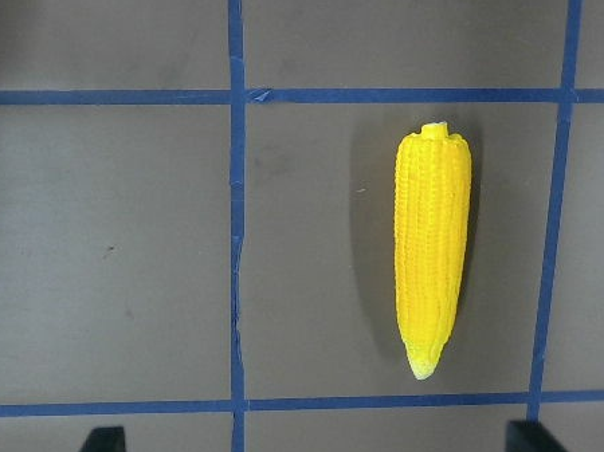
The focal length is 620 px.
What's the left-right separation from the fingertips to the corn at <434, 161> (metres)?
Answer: Should be 0.096 meters right.
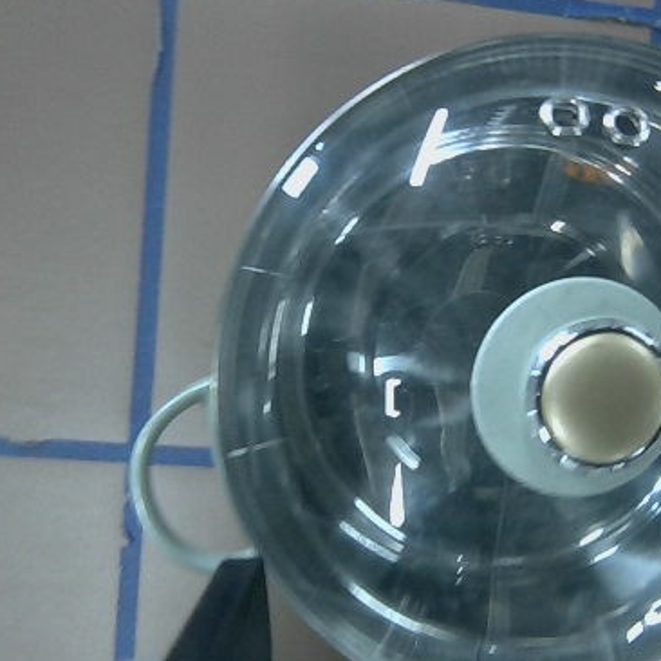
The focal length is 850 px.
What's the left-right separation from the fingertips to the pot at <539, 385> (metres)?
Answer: Should be 0.010 meters right.
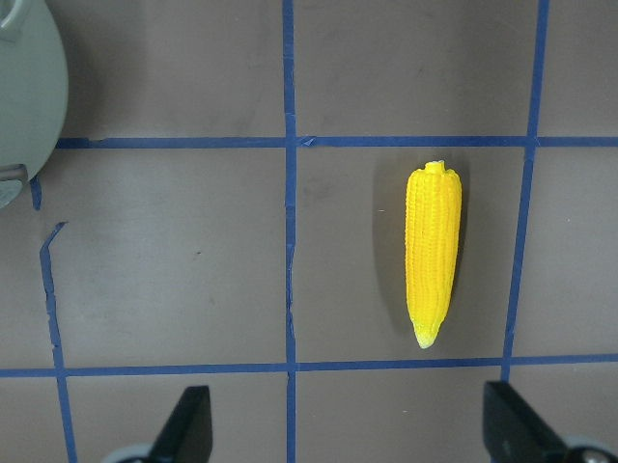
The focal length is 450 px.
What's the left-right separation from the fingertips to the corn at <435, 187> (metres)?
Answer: Should be 0.097 meters right.
